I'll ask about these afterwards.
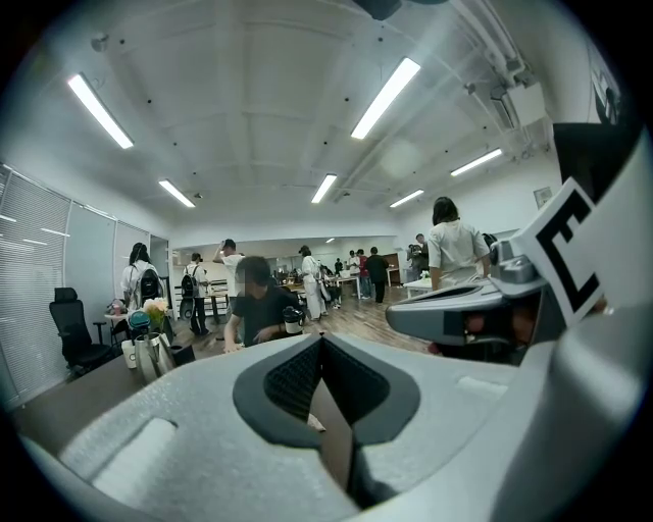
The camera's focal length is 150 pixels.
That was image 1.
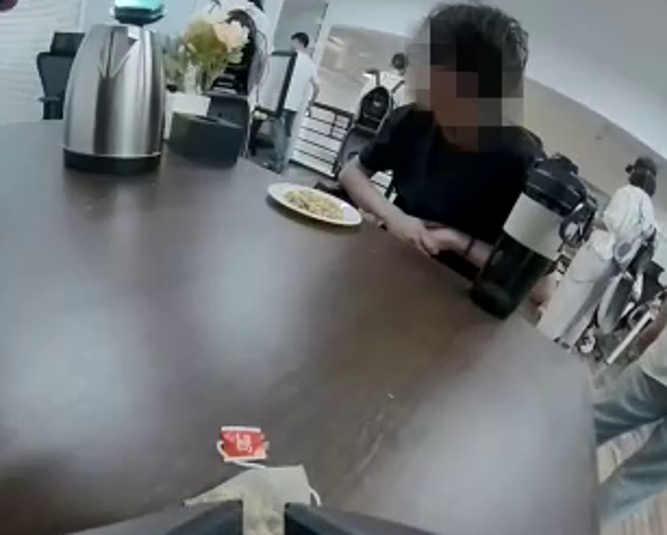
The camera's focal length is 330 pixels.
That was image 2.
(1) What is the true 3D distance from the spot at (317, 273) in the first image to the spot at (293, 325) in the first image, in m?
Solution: About 2.72 metres apart.
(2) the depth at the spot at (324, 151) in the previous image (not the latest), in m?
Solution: The depth is 3.04 metres.
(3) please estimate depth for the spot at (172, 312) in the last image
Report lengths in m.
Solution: Roughly 0.21 metres.
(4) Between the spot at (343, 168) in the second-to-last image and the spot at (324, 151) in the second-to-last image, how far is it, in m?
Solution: About 0.79 metres, straight-line.
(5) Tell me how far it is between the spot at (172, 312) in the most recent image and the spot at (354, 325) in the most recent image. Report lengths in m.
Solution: Roughly 0.15 metres in a straight line.
